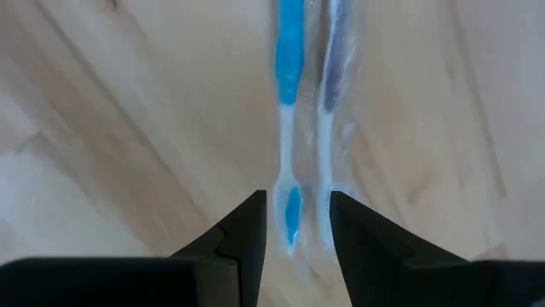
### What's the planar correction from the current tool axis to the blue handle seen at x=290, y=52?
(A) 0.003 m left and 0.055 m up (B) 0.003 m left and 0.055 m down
(A)

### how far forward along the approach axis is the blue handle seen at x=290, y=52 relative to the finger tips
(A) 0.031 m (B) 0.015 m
(A)

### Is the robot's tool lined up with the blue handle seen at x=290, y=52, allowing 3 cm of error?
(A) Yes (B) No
(B)

